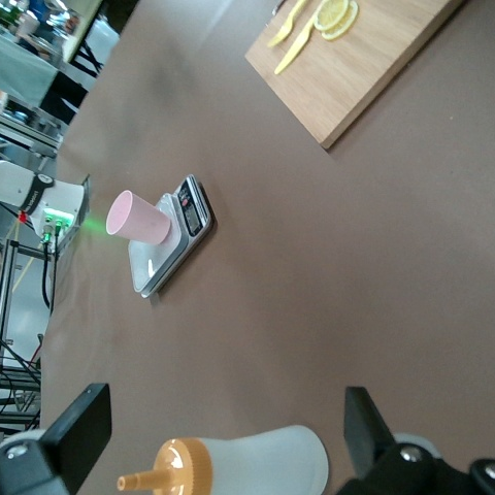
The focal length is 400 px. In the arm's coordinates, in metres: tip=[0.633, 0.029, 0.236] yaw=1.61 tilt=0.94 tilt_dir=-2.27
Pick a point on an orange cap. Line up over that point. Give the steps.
Orange cap: at (183, 469)
Where the gripper would land: (454, 414)
Error right in the image ≈ -0.145 m
Error up in the image ≈ -0.034 m
Image right, in the arm's axes = (cos(yaw), sin(yaw)) = (cos(1.61), sin(1.61)) = (-0.039, 0.999)
Image up, in the arm's axes = (-sin(yaw), cos(yaw)) = (-0.999, -0.039)
Move = error right × image right + error up × image up = -0.145 × (-0.039, 0.999) + (-0.034) × (-0.999, -0.039) = (0.040, -0.144) m
Target = tip + move = (0.633, 0.029) + (0.040, -0.144) = (0.673, -0.115) m
Length of the move = √(0.040² + (-0.144)²) = 0.149 m
Lined up to begin with (within 0.02 m)? 0.149 ≥ 0.02, so no
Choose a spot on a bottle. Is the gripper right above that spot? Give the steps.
Bottle: at (283, 461)
Where the gripper would land: (454, 414)
Error right in the image ≈ -0.142 m
Error up in the image ≈ -0.032 m
Image right, in the arm's axes = (cos(yaw), sin(yaw)) = (cos(1.61), sin(1.61)) = (-0.039, 0.999)
Image up, in the arm's axes = (-sin(yaw), cos(yaw)) = (-0.999, -0.039)
Move = error right × image right + error up × image up = -0.142 × (-0.039, 0.999) + (-0.032) × (-0.999, -0.039) = (0.038, -0.141) m
Target = tip + move = (0.633, 0.029) + (0.038, -0.141) = (0.671, -0.112) m
Length of the move = √(0.038² + (-0.141)²) = 0.146 m
Lined up (within 0.02 m)? 0.146 ≥ 0.02, so no
